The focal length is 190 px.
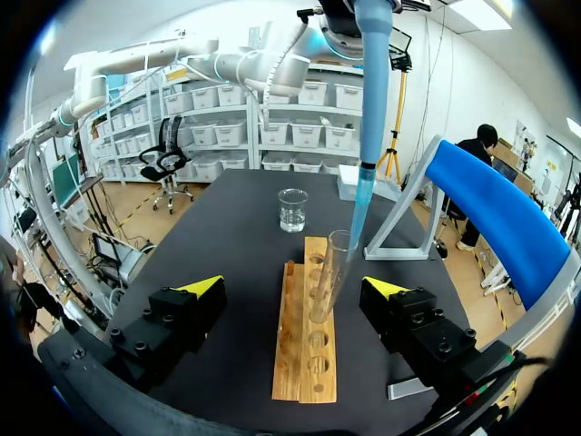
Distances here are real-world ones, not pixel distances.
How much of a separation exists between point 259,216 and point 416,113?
2431mm

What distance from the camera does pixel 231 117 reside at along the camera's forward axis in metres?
2.065

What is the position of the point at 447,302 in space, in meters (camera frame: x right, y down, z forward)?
(0.307, 0.183, 0.259)

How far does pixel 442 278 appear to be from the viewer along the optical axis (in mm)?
311

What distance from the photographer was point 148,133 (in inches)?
71.20

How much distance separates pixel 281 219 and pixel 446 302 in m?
0.411

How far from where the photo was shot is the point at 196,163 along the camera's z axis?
1971 millimetres

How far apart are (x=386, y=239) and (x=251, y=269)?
0.319m

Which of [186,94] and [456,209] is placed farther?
[186,94]

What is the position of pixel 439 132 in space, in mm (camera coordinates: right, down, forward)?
(1983, -1087, 1881)

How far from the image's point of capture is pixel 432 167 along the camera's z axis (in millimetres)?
237

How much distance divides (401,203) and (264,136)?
171.9 cm

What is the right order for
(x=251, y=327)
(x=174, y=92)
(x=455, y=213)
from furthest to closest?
1. (x=174, y=92)
2. (x=455, y=213)
3. (x=251, y=327)

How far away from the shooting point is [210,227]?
442mm

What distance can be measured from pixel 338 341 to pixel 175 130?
6.706 ft

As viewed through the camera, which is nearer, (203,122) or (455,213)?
(455,213)

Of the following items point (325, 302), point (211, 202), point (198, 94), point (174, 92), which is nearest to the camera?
point (325, 302)

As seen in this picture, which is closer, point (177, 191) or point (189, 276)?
point (189, 276)

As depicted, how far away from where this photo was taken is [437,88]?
155.7cm

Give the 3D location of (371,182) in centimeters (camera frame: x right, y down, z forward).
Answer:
(3.9, -1.5, 8.9)

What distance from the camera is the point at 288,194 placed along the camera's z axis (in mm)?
431

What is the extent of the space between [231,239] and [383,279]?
33.5 cm

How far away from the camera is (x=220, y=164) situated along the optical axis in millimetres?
2019
